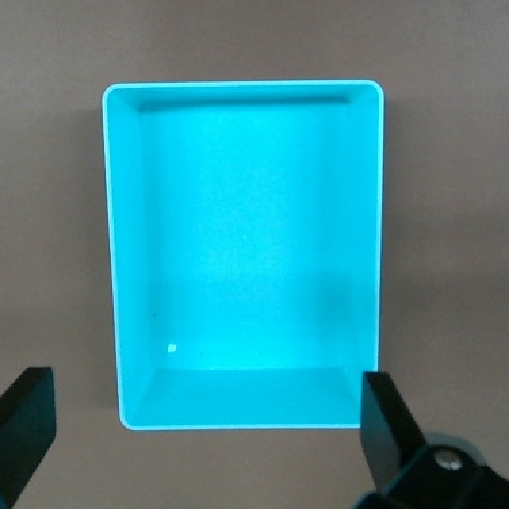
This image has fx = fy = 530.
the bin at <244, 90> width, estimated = 0.23 metres
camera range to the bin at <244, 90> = 0.47 metres
